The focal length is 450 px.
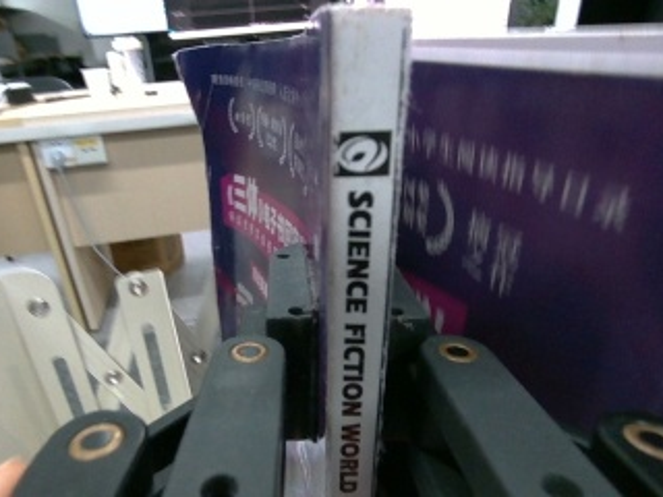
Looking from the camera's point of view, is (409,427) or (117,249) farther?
(117,249)

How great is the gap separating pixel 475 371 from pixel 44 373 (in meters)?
0.240

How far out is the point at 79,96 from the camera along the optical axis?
143.1 cm

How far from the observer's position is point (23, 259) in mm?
2005

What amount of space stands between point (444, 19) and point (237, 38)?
75.7 centimetres

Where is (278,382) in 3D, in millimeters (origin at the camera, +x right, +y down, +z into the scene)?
(-8, 19, 64)

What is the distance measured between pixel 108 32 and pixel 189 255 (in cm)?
276.9

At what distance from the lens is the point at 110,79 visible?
136.3 cm

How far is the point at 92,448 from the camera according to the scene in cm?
5.1

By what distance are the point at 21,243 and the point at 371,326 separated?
5.185ft

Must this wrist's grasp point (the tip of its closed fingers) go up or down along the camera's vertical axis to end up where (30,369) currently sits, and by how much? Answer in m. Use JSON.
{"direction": "down", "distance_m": 0.056}

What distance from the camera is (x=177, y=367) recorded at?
0.247 metres

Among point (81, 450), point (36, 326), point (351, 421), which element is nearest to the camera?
point (81, 450)

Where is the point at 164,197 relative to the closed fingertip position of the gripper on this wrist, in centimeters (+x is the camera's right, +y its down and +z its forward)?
(-52.9, -16.9, 127.1)

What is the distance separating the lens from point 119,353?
0.241 m

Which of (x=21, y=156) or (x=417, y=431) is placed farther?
(x=21, y=156)

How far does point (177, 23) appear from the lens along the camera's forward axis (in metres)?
1.556

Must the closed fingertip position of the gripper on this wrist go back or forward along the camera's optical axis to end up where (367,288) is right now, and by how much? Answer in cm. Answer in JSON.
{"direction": "back", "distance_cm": 5.0}

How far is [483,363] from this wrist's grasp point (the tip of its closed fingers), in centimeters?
5.0

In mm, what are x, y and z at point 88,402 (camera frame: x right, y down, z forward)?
(-139, 89, 245)

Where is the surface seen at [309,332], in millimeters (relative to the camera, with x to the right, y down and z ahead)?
(-4, 15, 80)

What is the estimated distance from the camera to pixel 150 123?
49.52 inches

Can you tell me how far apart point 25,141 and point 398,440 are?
1446 mm

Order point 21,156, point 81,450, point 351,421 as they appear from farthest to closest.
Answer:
point 21,156 → point 351,421 → point 81,450

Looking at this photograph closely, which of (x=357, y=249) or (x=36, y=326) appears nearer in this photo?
(x=357, y=249)

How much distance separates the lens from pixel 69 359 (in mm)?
229

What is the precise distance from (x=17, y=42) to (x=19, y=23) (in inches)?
6.75
